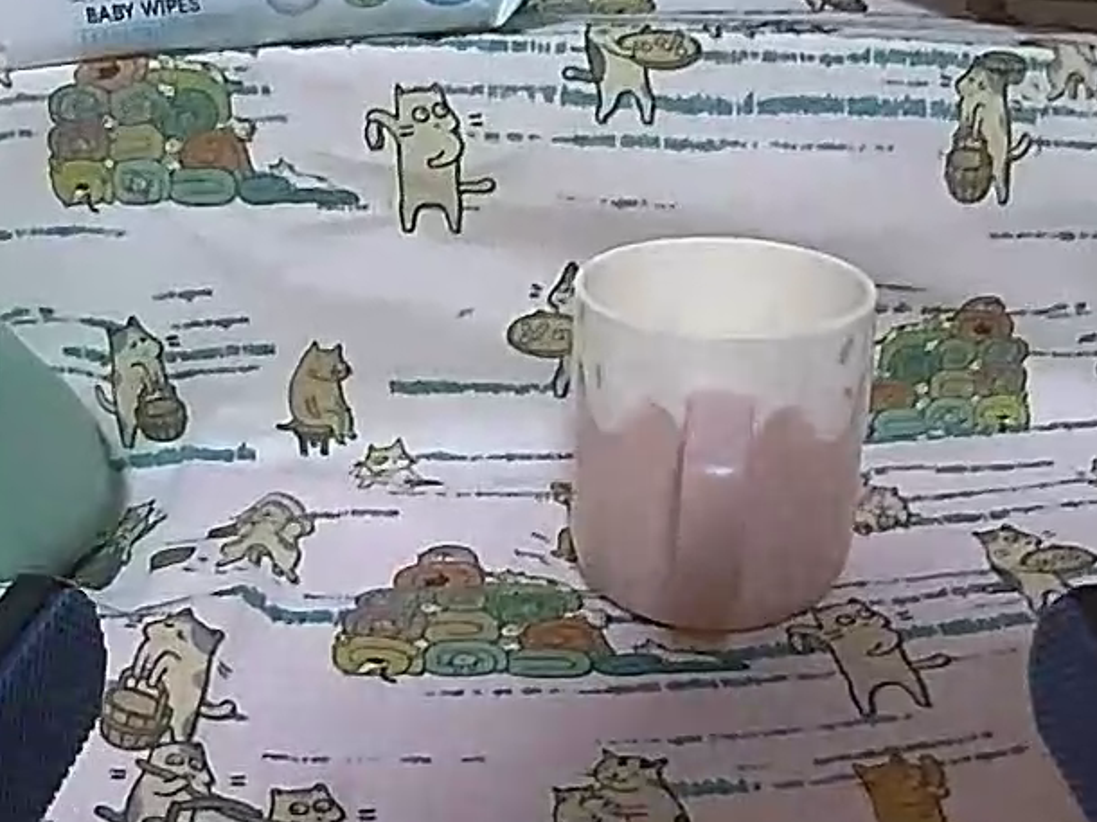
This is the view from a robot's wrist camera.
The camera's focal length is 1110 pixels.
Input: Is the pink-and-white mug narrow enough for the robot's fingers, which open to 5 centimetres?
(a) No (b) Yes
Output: (a) No
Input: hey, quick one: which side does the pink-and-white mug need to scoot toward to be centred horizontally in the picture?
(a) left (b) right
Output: (a) left
